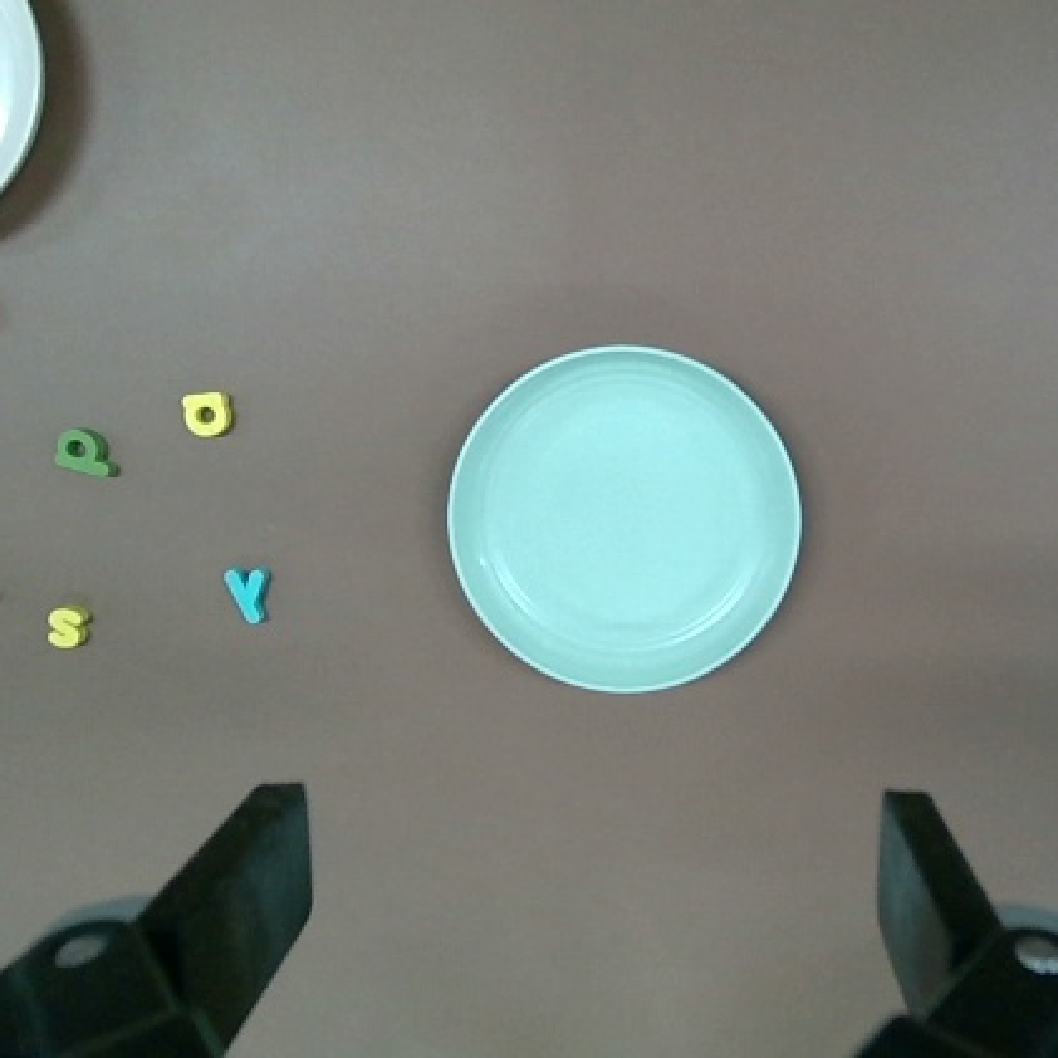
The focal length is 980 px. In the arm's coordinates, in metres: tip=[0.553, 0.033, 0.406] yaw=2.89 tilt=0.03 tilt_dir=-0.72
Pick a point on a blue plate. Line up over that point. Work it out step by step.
Blue plate: pixel (624, 498)
Spot straight below the gripper: (663, 491)
Offset right in the picture ≈ -0.023 m
Offset up in the picture ≈ -0.005 m
Picture right, in the arm's axes = (cos(yaw), sin(yaw)) = (cos(2.89), sin(2.89)) = (-0.969, 0.249)
Picture up, in the arm's axes = (-sin(yaw), cos(yaw)) = (-0.249, -0.969)
Move = offset right × picture right + offset up × picture up = -0.023 × (-0.969, 0.249) + (-0.005) × (-0.249, -0.969) = (0.024, -0.001) m
Goal = tip + move = (0.553, 0.033) + (0.024, -0.001) = (0.577, 0.032) m
Length of the move = √(0.024² + (-0.001)²) = 0.024 m
Lined up before moving (within 0.02 m)? 0.024 ≥ 0.02, so no
